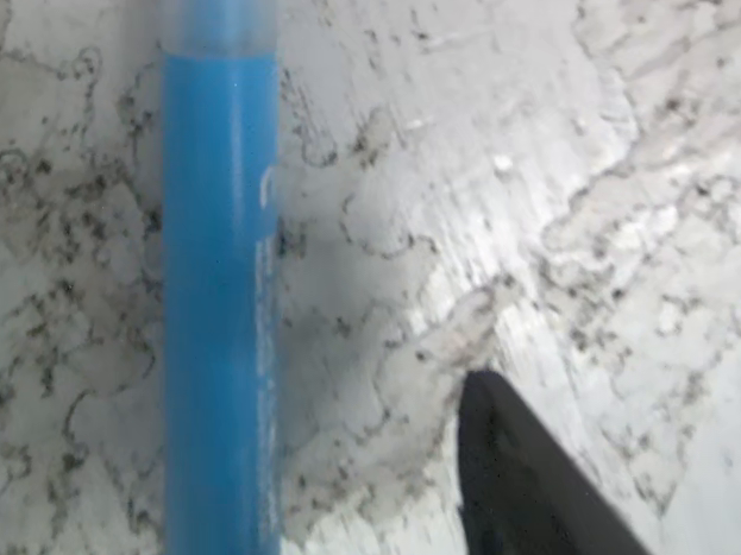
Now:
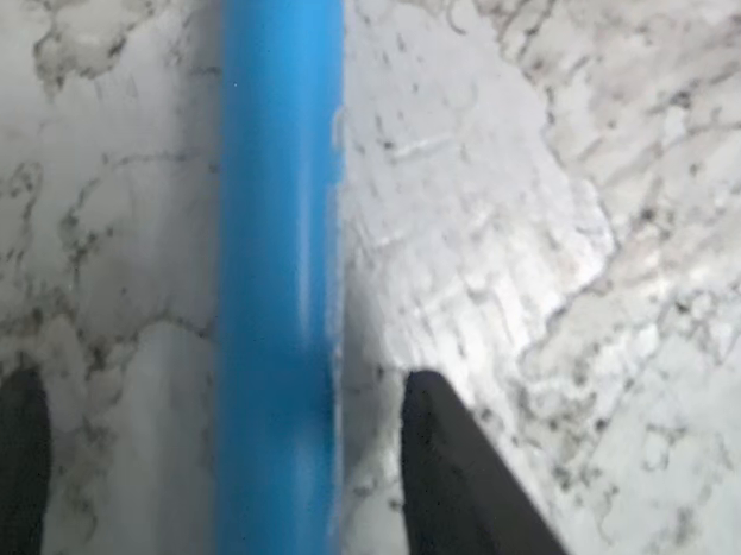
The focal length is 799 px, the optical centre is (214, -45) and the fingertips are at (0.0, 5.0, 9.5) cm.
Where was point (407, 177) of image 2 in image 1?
[439, 66]
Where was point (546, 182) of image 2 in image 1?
[574, 72]
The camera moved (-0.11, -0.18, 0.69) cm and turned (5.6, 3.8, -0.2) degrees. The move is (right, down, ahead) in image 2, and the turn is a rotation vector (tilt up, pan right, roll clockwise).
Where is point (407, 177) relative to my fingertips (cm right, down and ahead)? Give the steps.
Same point in image 1: (439, 66)
Lens distortion: small, but non-square pixels can throw off triangulation
Depth by eye ≈ 10.4 cm
Right of the camera ≈ 2.5 cm
Down from the camera ≈ 2.7 cm
Offset = (right, down, depth) − fingertips = (2.5, 2.7, 10.4) − (0.0, 5.0, 9.5) = (2.5, -2.3, 0.9) cm
If I closed now, would that point be between the fingertips? no
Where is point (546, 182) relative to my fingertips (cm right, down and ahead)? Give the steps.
Same point in image 1: (574, 72)
Lens distortion: small, but non-square pixels can throw off triangulation
Depth by eye ≈ 10.6 cm
Right of the camera ≈ 4.4 cm
Down from the camera ≈ 2.8 cm
Offset = (right, down, depth) − fingertips = (4.4, 2.8, 10.6) − (0.0, 5.0, 9.5) = (4.4, -2.2, 1.1) cm
If I closed now, would that point be between the fingertips? no
